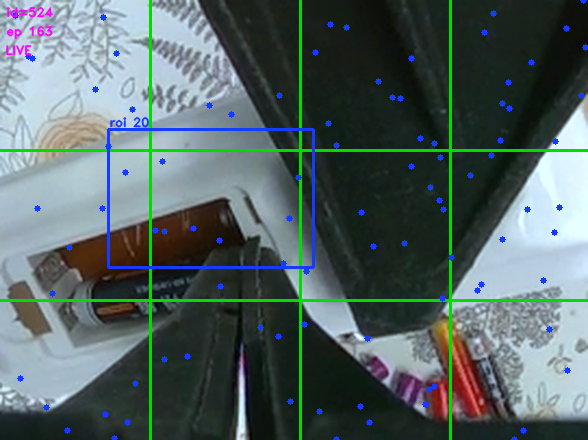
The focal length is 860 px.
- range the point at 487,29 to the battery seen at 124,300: 8.7 cm
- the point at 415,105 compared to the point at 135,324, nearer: the point at 415,105
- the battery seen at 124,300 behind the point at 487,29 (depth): 4.9 cm
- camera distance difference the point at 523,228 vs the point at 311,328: 3.2 cm
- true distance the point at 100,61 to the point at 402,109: 24.9 cm
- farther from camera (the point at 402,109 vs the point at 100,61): the point at 100,61
